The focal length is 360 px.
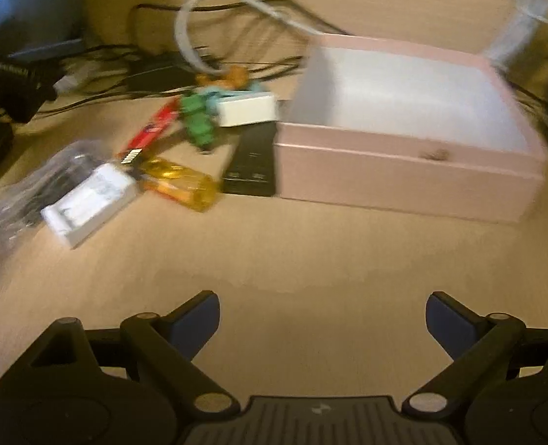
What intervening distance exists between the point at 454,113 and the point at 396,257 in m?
0.23

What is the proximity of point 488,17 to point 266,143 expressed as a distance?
32.2 cm

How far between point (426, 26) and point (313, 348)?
1.284ft

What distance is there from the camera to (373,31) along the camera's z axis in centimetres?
39.6

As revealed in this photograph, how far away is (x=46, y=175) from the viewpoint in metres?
0.29

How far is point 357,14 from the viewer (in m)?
0.38

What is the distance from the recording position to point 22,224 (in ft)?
0.92

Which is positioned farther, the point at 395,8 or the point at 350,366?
the point at 395,8

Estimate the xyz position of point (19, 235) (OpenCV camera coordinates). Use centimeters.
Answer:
(-23.3, 1.5, 27.4)

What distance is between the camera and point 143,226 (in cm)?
27.4

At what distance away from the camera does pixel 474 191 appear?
235mm

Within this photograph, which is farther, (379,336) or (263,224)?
(263,224)

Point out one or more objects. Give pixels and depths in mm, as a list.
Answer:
- small barcode label [131,156]: 315 mm
- red packet [154,128]: 321 mm

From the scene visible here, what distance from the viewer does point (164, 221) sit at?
0.28 meters

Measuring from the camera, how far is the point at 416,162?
0.23 m

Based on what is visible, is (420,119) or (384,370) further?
(420,119)

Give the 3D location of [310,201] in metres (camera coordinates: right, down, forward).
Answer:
(0.028, -0.016, 0.281)

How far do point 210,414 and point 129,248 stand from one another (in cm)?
22.5
